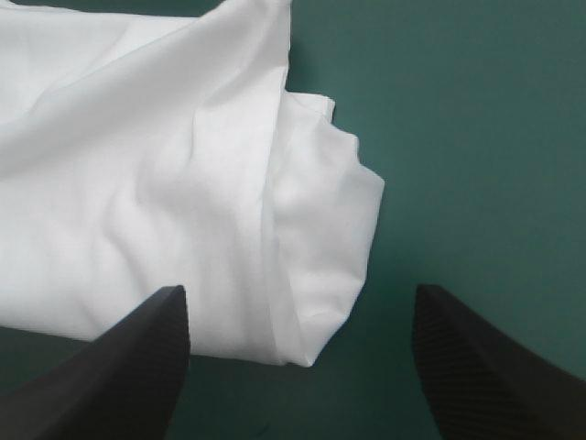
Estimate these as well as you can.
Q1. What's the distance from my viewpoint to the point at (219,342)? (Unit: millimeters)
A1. 197 millimeters

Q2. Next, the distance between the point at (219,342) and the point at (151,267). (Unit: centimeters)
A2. 4.8 centimeters

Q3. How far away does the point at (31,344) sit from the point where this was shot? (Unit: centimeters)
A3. 23.1 centimeters

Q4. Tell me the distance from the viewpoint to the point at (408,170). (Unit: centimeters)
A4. 21.0 centimeters

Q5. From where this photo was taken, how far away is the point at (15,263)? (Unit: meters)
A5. 0.219 meters

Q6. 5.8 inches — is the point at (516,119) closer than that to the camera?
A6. No

